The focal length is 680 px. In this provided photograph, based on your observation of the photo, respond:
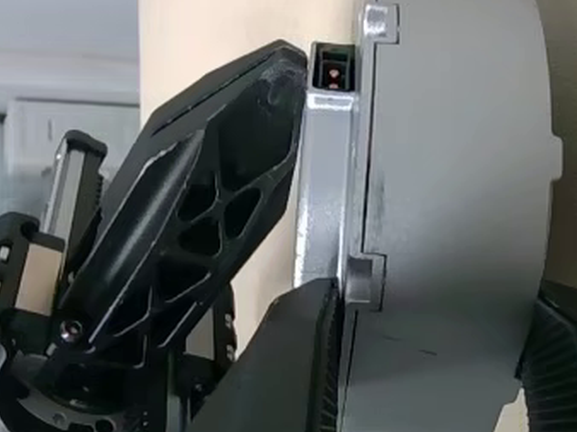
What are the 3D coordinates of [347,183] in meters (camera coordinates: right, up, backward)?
(0.008, 0.004, -0.090)

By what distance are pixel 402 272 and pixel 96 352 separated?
7.8cm

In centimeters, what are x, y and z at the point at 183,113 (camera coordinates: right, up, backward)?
(-1.8, 1.8, -12.0)

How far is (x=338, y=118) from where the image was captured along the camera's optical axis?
92 mm

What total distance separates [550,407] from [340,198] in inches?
1.49

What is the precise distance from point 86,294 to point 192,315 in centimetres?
2.2

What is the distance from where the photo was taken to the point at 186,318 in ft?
0.44

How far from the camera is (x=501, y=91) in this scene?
85 mm

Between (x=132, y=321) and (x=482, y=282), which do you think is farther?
(x=132, y=321)

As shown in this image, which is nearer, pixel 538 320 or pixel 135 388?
pixel 538 320

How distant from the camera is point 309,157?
0.09 m

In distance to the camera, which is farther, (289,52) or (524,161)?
(289,52)

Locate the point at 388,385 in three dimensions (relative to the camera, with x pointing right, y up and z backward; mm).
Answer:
(14, -23, -92)

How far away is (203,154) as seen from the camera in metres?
0.12

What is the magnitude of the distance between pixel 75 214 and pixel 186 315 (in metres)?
0.05

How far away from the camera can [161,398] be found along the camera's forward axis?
0.14m

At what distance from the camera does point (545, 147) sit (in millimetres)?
82

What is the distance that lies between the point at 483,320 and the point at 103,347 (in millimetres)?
82

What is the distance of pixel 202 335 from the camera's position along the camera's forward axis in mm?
150

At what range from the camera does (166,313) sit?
0.433 ft
